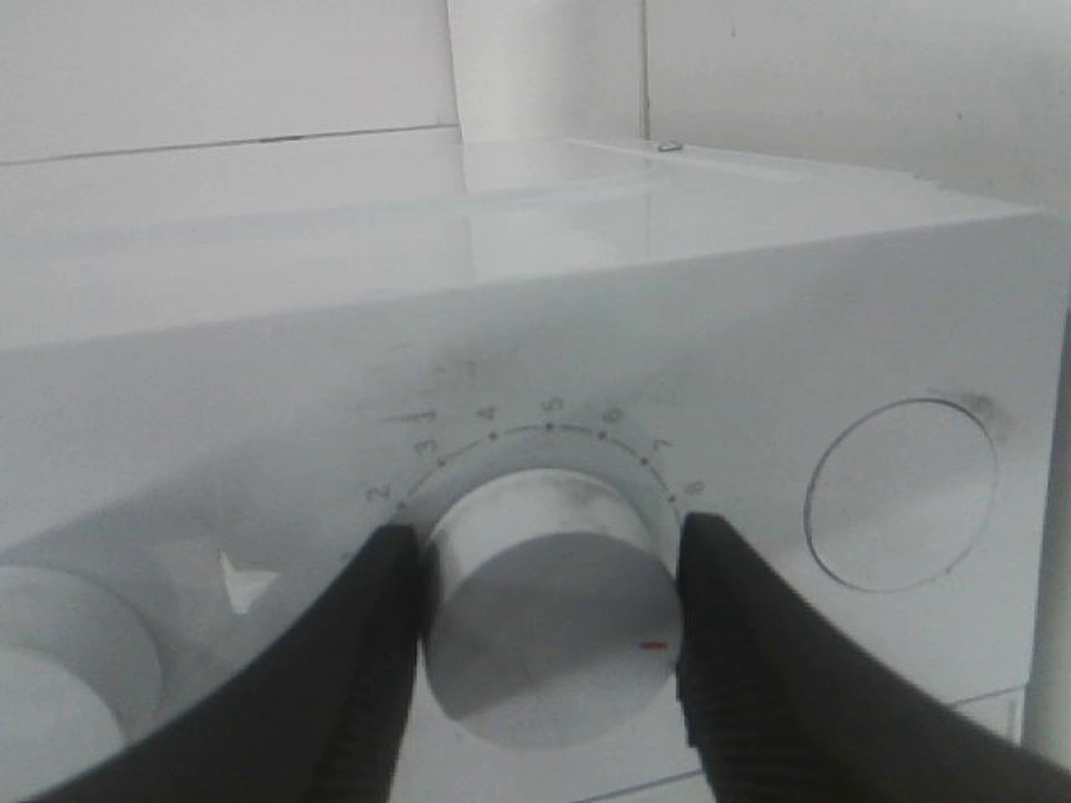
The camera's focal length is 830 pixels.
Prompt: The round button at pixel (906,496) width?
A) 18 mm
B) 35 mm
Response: B

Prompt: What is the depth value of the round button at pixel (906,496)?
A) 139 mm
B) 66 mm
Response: A

